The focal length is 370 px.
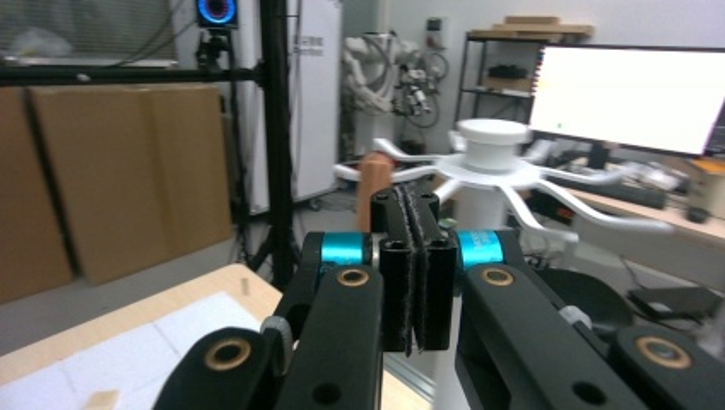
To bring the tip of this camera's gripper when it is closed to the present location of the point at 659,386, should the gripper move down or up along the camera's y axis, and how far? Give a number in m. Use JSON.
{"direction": "down", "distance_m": 0.017}

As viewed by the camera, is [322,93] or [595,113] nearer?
[595,113]

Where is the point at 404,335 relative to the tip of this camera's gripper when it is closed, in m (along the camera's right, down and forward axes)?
(0.000, 0.023, -0.029)

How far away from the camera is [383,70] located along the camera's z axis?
2911 mm

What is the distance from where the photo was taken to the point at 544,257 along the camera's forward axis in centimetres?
203.9

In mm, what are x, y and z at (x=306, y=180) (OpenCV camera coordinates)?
(-388, -163, 2570)

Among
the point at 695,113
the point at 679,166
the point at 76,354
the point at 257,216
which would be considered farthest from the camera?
the point at 257,216

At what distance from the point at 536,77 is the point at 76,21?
2.463 meters

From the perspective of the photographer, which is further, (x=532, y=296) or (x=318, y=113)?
(x=318, y=113)

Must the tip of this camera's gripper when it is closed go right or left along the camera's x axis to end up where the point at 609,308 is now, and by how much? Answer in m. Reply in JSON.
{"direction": "right", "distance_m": 0.688}

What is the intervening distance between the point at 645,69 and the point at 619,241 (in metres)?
0.754

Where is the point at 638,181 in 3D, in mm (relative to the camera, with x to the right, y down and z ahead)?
(1065, -85, 1425)

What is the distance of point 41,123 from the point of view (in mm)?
1477

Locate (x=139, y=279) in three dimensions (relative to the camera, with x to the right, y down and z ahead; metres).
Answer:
(-1.111, 0.376, 1.833)

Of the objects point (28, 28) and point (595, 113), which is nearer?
point (595, 113)

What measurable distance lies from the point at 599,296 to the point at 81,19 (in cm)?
285.7

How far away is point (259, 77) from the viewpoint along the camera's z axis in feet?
4.471

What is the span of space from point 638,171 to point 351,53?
1972 millimetres

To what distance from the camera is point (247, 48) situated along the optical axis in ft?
5.070

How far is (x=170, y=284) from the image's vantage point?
71.29 inches

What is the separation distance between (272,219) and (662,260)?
1649mm

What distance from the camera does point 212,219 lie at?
2109 millimetres

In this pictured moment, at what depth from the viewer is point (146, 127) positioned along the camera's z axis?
1.732 meters

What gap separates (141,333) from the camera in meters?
0.613

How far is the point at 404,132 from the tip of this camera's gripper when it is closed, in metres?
3.661

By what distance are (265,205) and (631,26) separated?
8.308 ft

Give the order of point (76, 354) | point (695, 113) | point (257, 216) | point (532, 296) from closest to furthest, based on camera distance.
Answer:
point (532, 296) → point (76, 354) → point (695, 113) → point (257, 216)
